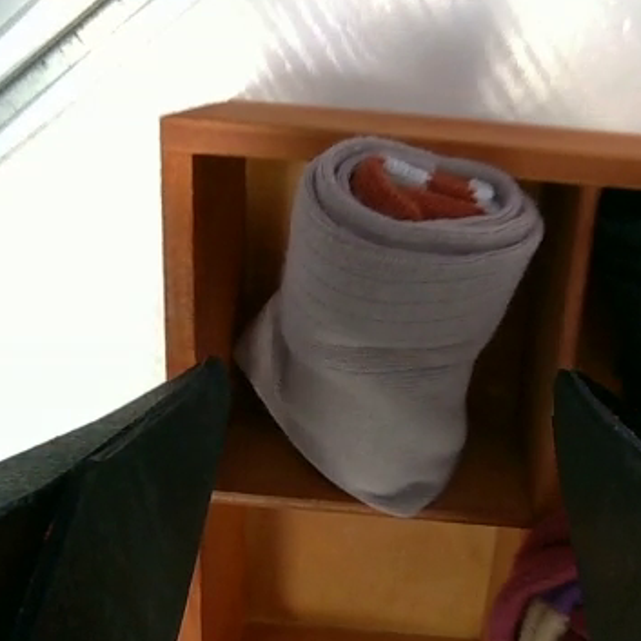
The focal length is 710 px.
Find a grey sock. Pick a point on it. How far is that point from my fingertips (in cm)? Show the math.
Where the fingertips would meet: pixel (388, 381), depth ≈ 14.9 cm
Grey sock: pixel (360, 351), depth ≈ 14.5 cm
Ahead = object depth - fingertip depth = 14.5 - 14.9 = -0.4 cm
Right of the fingertips ≈ -0.6 cm
Down from the fingertips ≈ -0.7 cm
Straight-line distance = √(ahead² + right² + down²) = √((-0.4)² + (-0.6)² + (-0.7)²) = 1.0 cm
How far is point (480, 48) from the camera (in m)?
0.181
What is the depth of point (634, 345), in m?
0.157
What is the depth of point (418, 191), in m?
0.134
